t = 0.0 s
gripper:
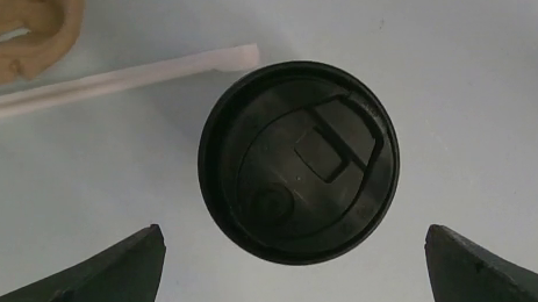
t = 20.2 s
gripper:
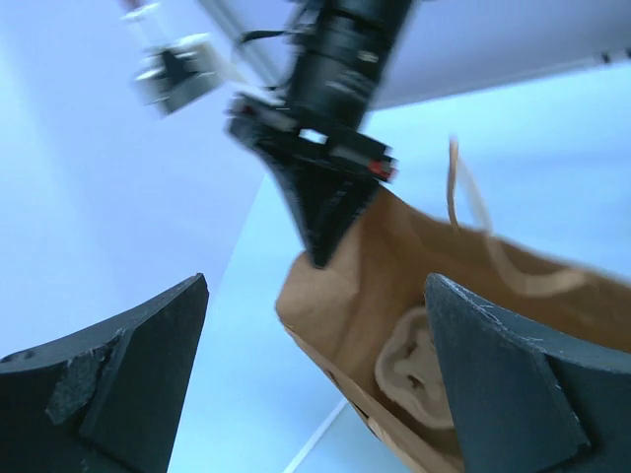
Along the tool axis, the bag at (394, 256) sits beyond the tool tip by 11 centimetres.
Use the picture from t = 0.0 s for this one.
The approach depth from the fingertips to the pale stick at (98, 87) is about 13 centimetres.
